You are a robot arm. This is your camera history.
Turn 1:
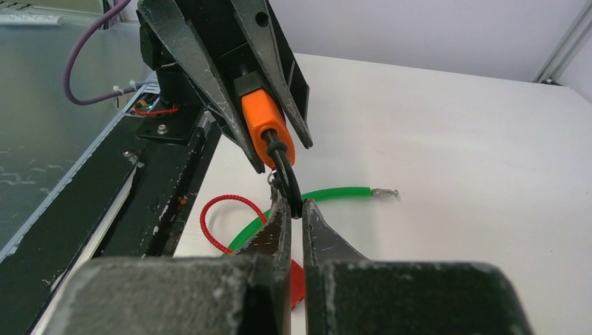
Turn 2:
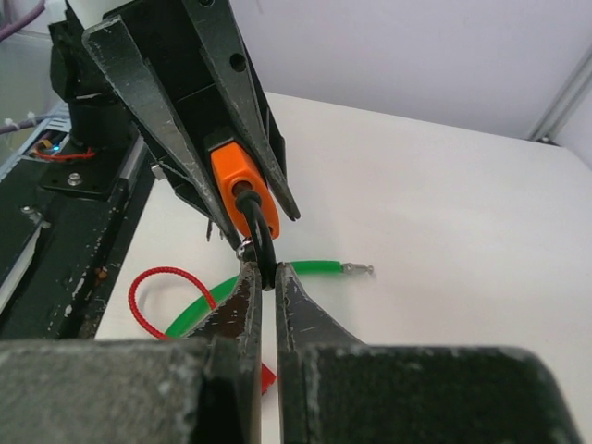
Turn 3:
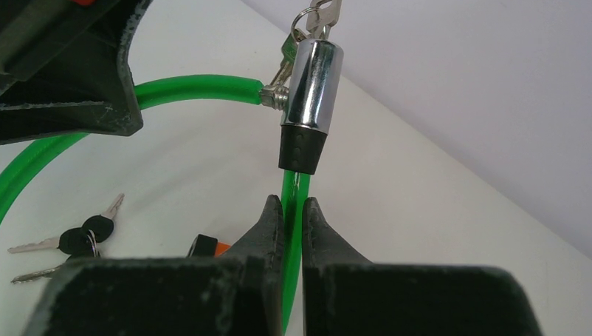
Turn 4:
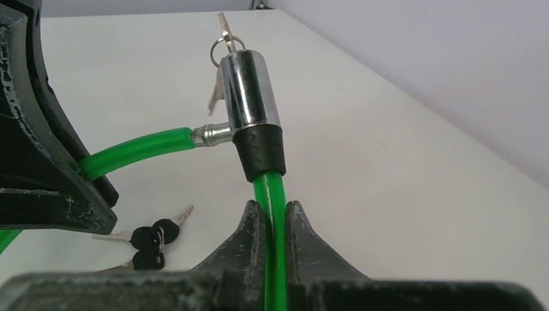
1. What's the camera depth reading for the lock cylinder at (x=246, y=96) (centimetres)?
15.3
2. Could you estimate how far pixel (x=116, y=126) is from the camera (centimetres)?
41.4
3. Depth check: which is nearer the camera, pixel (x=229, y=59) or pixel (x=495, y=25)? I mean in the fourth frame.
pixel (x=229, y=59)
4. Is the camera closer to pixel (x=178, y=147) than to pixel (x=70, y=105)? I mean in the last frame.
Yep.
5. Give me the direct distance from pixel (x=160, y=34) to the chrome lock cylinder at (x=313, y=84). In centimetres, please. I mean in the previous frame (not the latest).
44.7
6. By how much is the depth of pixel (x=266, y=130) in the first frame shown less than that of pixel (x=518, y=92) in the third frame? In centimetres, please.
33.7
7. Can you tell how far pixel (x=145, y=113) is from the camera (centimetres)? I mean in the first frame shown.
42.8
